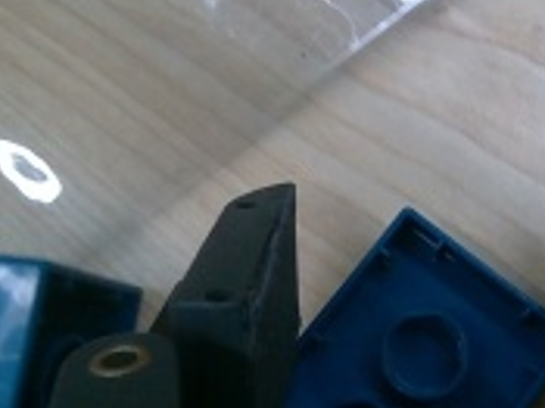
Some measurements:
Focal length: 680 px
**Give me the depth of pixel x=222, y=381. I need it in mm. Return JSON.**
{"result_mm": 71}

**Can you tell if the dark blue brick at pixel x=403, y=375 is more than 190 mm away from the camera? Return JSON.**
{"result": false}

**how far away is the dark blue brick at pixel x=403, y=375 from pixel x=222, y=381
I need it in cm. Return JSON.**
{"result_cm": 3.0}

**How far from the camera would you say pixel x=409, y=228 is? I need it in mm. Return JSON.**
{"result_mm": 100}

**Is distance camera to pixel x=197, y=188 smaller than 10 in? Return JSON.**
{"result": true}

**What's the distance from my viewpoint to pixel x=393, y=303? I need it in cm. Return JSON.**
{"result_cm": 9.2}

